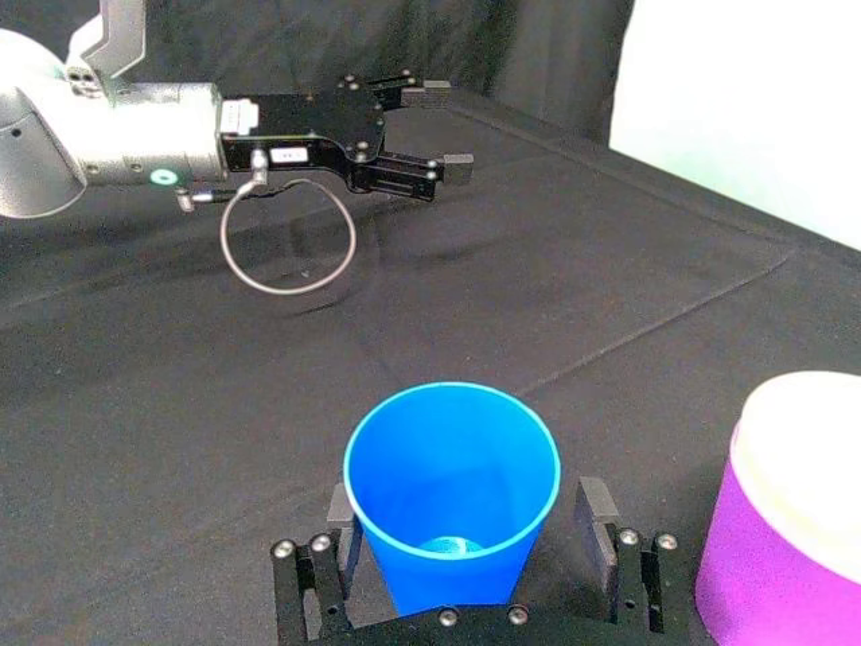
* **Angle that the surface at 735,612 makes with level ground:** 82°
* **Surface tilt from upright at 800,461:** 83°
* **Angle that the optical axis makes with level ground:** 38°
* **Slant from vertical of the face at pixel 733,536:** 7°
